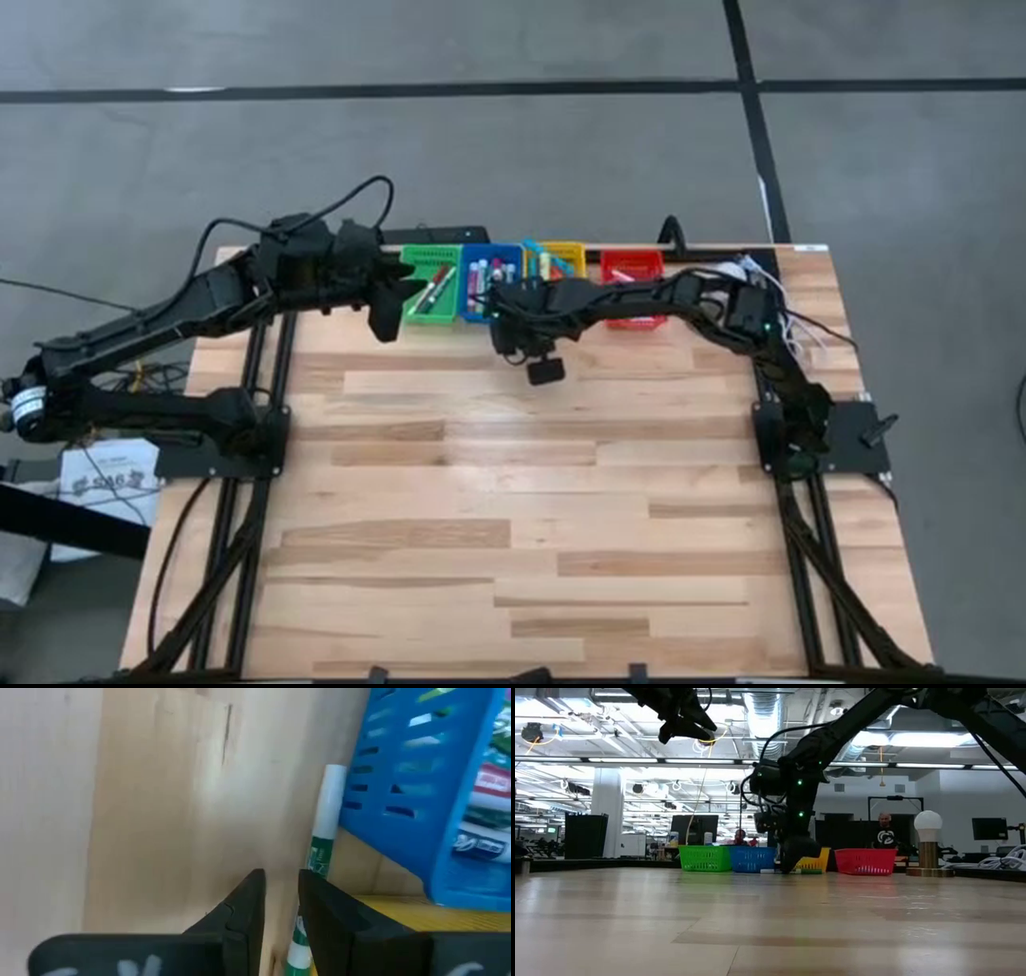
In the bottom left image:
In the left-right direction, how far is the green-and-white marker at column 318, row 861 from the fingers in centimetres? Reply in plain English.
1.6cm to the right or so.

